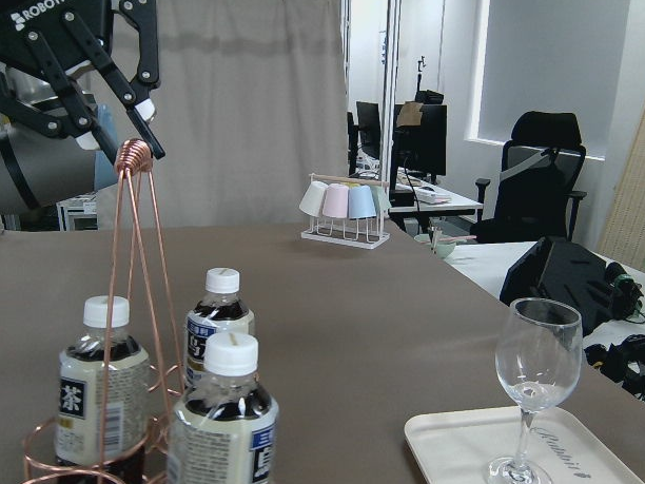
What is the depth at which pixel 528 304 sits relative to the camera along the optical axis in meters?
0.49

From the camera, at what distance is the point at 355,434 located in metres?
0.59

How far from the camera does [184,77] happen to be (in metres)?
1.95

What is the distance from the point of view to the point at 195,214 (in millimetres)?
2084

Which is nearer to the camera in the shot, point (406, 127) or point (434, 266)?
point (434, 266)

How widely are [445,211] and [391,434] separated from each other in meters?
1.84

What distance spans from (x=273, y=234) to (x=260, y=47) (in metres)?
0.94

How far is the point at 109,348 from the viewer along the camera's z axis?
1.263ft

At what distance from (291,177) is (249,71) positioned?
470 millimetres

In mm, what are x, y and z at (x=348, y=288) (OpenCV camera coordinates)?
(55, 99, 1041)

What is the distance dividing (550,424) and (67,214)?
77.07 inches

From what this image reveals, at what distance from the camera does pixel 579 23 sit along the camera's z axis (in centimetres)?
333.5

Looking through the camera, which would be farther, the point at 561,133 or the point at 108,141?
the point at 561,133

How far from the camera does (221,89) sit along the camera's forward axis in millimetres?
1991

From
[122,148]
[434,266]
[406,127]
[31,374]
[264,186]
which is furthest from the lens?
[406,127]

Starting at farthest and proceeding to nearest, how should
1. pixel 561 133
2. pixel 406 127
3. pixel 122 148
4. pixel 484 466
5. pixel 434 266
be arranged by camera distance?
pixel 561 133 > pixel 406 127 > pixel 434 266 > pixel 484 466 > pixel 122 148

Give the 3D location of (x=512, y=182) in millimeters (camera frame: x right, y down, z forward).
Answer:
(1274, -396, 3268)

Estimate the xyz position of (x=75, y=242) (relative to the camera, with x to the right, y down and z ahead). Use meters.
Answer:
(-0.683, 0.000, 1.344)

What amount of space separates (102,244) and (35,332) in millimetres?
528

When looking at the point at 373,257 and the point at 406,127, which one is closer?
the point at 373,257

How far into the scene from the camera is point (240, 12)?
1931 mm

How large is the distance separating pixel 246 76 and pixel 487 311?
1477 mm

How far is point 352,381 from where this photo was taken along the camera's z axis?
27.71 inches
